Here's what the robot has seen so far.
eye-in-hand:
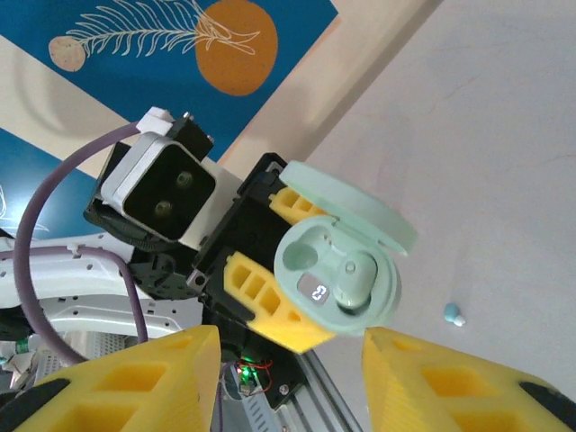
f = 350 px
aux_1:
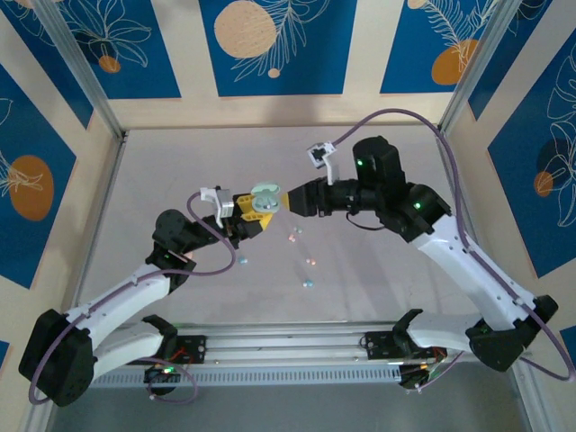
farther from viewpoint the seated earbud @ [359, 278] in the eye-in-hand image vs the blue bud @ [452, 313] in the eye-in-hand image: the blue bud
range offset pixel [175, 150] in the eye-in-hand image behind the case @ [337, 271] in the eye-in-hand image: 2.2 cm
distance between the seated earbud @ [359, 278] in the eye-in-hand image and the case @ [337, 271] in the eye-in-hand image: 1.3 cm
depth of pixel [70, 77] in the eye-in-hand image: 55.9 cm
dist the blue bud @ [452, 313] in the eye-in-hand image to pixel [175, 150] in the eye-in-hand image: 37.4 cm
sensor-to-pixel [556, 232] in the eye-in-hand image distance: 38.5 cm
